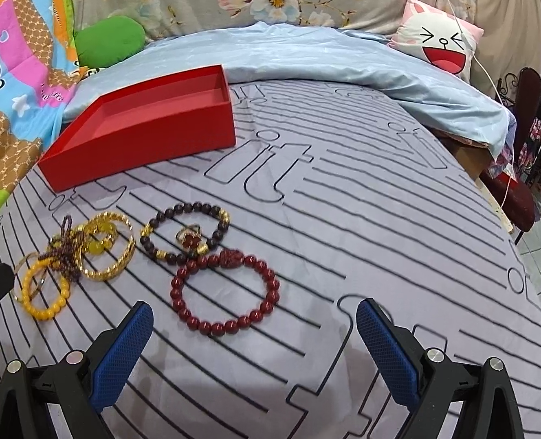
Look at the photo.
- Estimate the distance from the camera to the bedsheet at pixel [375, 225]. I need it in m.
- roughly 0.182m
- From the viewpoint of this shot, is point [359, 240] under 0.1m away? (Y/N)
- N
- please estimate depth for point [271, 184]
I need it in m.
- roughly 0.216m
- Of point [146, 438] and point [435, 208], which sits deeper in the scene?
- point [435, 208]
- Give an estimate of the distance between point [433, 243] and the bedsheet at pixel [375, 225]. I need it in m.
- roughly 0.050m
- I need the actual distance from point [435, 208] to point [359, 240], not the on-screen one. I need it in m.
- roughly 0.091m
